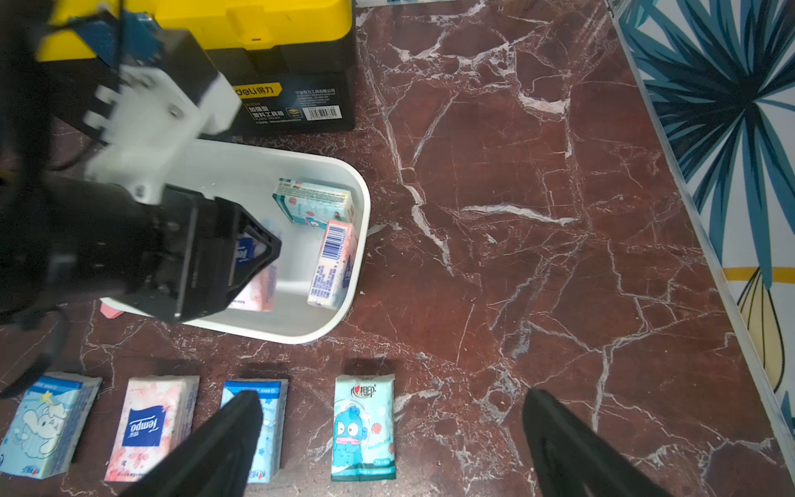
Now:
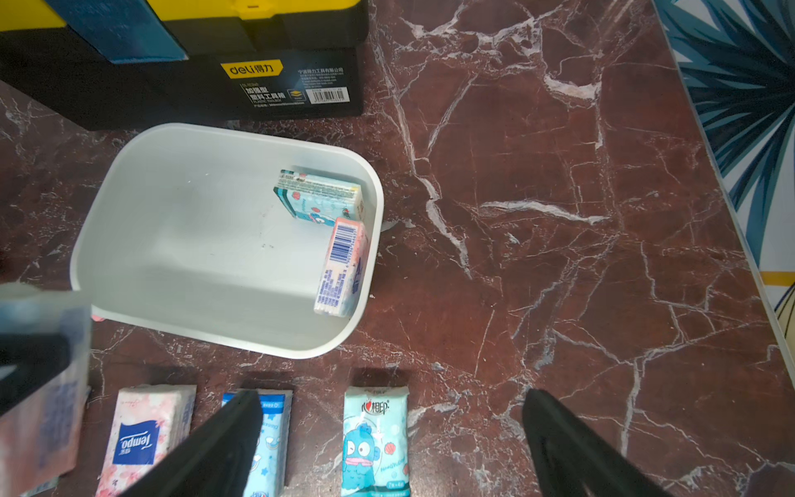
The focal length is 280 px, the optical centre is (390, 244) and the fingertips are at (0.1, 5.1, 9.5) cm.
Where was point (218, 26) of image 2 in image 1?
[225, 56]
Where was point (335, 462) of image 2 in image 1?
[327, 446]
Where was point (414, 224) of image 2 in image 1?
[401, 227]
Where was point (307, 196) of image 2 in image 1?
[303, 201]
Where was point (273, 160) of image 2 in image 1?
[273, 170]
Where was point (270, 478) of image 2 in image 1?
[267, 458]
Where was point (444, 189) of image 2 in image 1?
[428, 195]
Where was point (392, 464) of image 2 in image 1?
[379, 442]
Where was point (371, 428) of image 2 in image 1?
[359, 410]
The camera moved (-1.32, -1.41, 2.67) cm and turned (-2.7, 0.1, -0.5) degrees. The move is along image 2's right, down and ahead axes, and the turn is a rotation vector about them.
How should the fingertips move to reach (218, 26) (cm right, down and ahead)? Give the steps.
In image 1: (225, 56)
Lens distortion: small
With the camera's turn undone = (225, 56) rotated by (2.7, -0.1, 0.5) degrees = (220, 34)
Disparity in y = 34 - 26 = 8 px, too small to triangulate
Estimated depth ~ 20.5 cm
Right of the camera ~ -12.7 cm
Down from the camera ~ -15.0 cm
Offset = (right, down, depth) - fingertips = (-12.7, -15.0, 20.5) - (0.1, 5.1, 9.5) = (-12.8, -20.1, 11.0) cm
Is that point where the fingertips would close? no
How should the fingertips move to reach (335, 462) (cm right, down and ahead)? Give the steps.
In image 1: (327, 446)
Lens distortion: small
With the camera's turn undone = (327, 446) rotated by (2.7, -0.1, 0.5) degrees = (327, 426)
Disparity in y = 426 - 462 = -36 px
Pixels from centre = 426 - 244 = 182 px
Depth = (focal length * move down - pixels from centre * move ahead) / disparity = (280 * (-1.41) - 182 * 2.67) / (-36) = (-394.8 - 485.94) / (-36) = -880.74 / (-36) = 24.5 cm
Right of the camera ~ -4.9 cm
Down from the camera ~ 17.8 cm
Offset = (right, down, depth) - fingertips = (-4.9, 17.8, 24.5) - (0.1, 5.1, 9.5) = (-5.0, 12.7, 15.0) cm
Is that point where the fingertips would close? no
